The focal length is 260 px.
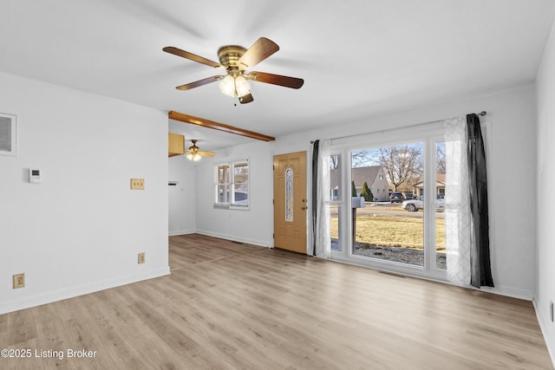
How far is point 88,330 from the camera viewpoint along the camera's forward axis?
2328 millimetres

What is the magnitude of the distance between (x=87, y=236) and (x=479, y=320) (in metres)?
4.42

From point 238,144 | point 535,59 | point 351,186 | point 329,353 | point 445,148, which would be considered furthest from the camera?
point 238,144

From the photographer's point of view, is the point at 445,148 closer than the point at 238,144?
Yes

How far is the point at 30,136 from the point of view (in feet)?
9.41

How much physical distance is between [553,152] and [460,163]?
1.52m

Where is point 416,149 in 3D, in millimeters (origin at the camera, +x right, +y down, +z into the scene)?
(2160, -552, 4043)

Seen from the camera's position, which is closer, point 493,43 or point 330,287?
point 493,43

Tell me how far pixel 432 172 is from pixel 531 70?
4.98 ft

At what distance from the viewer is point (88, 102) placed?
3266 mm

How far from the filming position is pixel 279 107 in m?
3.79

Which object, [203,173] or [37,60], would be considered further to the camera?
[203,173]

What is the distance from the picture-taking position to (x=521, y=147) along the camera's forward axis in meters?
3.05

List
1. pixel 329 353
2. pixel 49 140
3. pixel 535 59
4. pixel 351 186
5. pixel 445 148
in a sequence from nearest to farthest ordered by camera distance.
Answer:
pixel 329 353 < pixel 535 59 < pixel 49 140 < pixel 445 148 < pixel 351 186

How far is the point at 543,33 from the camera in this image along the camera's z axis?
6.64 ft

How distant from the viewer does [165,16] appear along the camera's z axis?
185cm

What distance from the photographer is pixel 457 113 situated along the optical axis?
11.4 feet

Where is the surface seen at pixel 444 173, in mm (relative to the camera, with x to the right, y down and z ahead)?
(2345, -158, 3660)

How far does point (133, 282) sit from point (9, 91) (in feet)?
8.53

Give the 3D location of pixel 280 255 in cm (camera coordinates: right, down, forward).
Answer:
(6, 139, 516)

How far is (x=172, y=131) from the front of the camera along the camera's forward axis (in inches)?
204

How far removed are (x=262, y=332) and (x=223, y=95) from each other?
2.74m

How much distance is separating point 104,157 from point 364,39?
10.9ft
